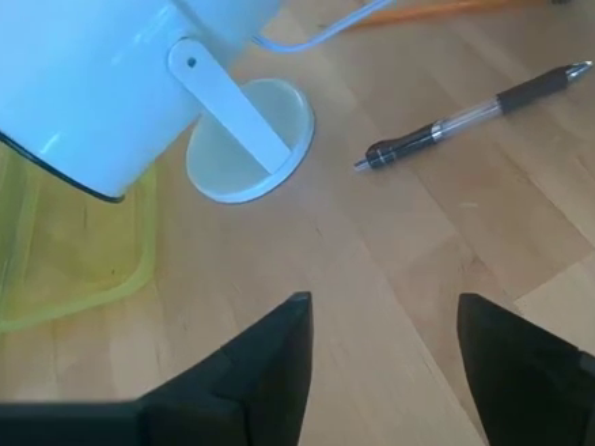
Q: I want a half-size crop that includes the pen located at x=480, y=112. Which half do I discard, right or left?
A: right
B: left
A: B
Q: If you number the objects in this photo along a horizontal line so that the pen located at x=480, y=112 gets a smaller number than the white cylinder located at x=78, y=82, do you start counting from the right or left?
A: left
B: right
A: B
